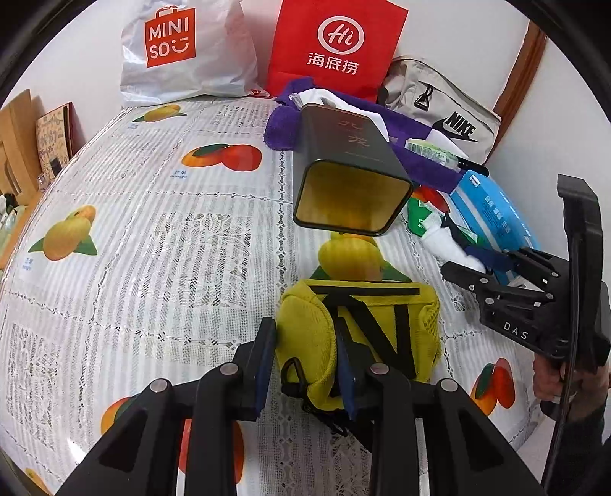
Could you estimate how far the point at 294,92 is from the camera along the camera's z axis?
319mm

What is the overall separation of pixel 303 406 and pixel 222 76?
1.407 feet

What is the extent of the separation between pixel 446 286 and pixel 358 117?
183mm

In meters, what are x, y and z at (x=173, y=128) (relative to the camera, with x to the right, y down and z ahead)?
(-0.166, -0.177, 0.233)

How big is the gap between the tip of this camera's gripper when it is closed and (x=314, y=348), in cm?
3.0

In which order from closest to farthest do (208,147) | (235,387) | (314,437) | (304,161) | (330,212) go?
(235,387) → (314,437) → (304,161) → (330,212) → (208,147)

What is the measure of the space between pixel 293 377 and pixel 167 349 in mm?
71

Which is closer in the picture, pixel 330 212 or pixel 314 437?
pixel 314 437

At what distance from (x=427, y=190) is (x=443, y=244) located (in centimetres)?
11.2

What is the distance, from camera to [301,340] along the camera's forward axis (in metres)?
0.106

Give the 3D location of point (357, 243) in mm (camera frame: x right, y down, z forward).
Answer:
(45, -18, 185)

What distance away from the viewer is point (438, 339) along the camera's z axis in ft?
0.408

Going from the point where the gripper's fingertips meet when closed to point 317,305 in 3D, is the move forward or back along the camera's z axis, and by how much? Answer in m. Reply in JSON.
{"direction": "back", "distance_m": 0.020}

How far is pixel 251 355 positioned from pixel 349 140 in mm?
156

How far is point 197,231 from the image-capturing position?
15.7 cm

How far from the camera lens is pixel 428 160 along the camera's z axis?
249mm

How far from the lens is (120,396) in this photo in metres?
0.085

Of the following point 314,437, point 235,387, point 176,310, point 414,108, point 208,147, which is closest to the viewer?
point 235,387

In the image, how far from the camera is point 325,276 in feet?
0.524

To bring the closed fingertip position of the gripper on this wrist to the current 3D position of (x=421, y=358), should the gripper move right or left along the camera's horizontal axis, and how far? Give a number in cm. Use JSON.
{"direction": "right", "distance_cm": 7.0}

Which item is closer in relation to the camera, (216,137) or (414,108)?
(216,137)

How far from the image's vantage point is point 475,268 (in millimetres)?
185

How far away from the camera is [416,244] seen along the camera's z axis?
20.3 centimetres

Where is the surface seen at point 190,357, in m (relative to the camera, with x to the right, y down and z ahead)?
(-0.060, 0.050, 0.110)

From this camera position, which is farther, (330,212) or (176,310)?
(330,212)

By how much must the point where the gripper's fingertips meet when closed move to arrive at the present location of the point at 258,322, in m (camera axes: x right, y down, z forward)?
(-0.024, -0.001, 0.000)

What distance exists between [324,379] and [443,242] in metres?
0.184
